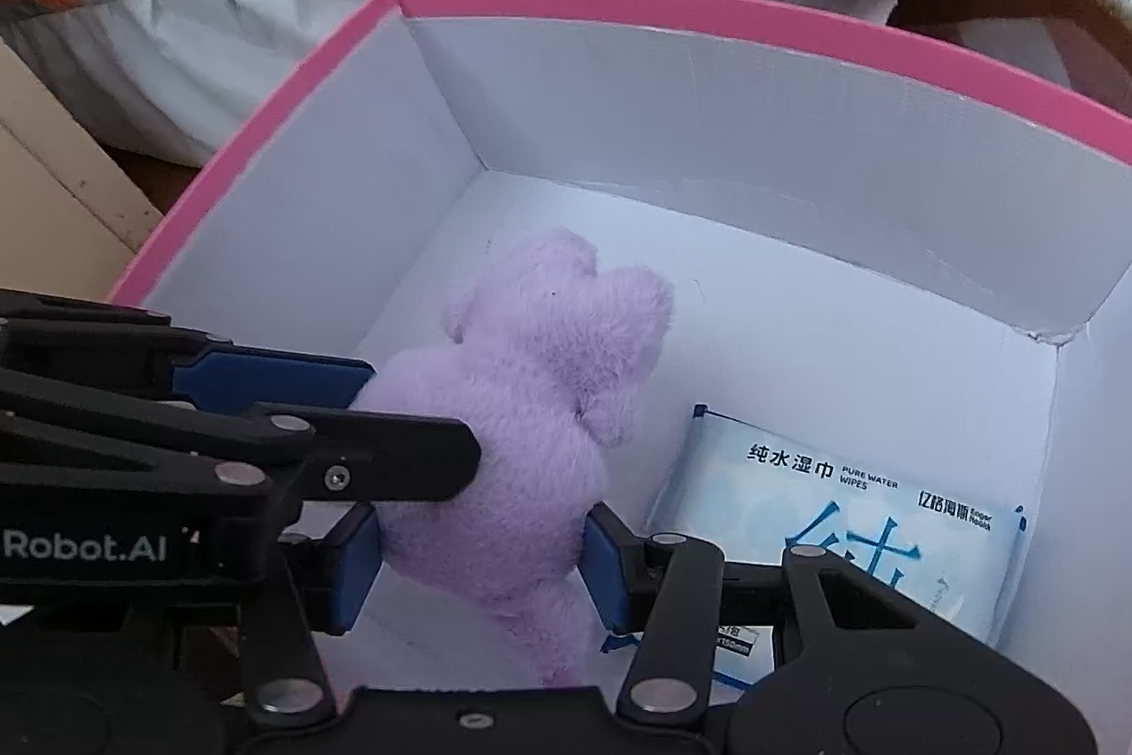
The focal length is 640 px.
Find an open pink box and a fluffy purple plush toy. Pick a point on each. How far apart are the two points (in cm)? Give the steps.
Open pink box: pixel (732, 8), depth ≈ 14.8 cm
Fluffy purple plush toy: pixel (537, 375), depth ≈ 14.2 cm
Difference across the image ≈ 12.0 cm
Depth difference = 14.8 - 14.2 = 0.6 cm
Distance = √(difference across the image² + depth difference²) = √(12.0² + 0.6²) = 12.0 cm
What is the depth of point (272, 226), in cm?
21.7
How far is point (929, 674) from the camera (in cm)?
4.9
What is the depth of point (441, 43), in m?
0.230
